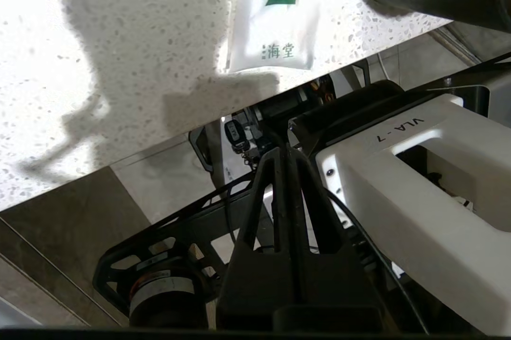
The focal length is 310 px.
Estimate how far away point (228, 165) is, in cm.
100.5
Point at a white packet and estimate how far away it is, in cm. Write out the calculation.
Position in the image: (271, 40)
Edge pixels: (232, 36), (315, 36)
Apparent size = 315 - 232 = 83 px
Actual size ≈ 5.8 cm
Distance = focal length · actual size / apparent size = 310 · 5.8 / 83 = 21.7 cm
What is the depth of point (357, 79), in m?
0.991
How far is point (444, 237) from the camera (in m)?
0.241
